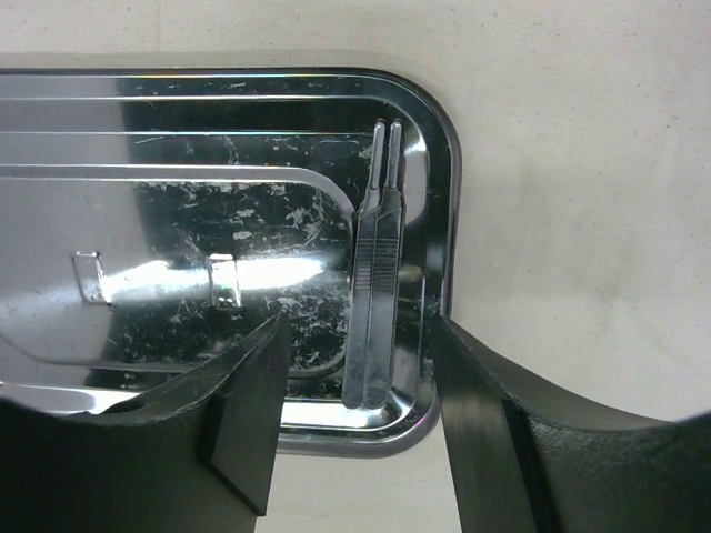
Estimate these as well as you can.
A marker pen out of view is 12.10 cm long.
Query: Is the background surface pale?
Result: Yes, it's pale.
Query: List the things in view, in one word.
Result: Tray
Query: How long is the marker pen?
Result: The marker pen is 12.10 cm long.
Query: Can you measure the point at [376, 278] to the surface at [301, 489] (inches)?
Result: About 5.0 inches.
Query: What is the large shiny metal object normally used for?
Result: Holding or carrying items
